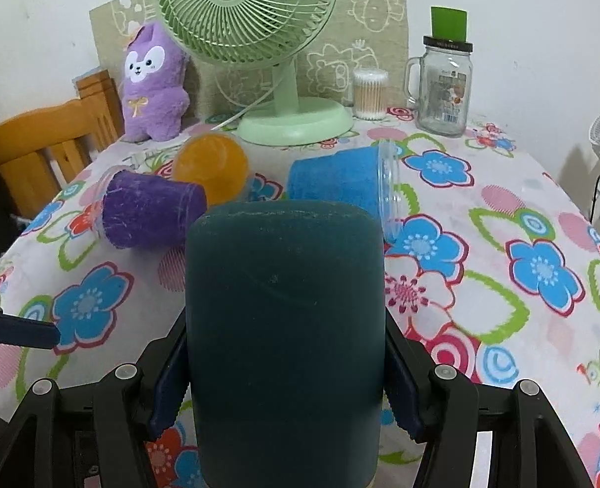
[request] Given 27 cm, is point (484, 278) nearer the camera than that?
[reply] Yes.
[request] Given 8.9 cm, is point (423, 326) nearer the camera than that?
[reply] No.
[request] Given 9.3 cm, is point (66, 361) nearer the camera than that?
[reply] No.
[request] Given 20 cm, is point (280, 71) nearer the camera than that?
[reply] No.
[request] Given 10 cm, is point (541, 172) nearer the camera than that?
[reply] No.
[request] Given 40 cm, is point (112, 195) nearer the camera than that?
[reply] Yes.
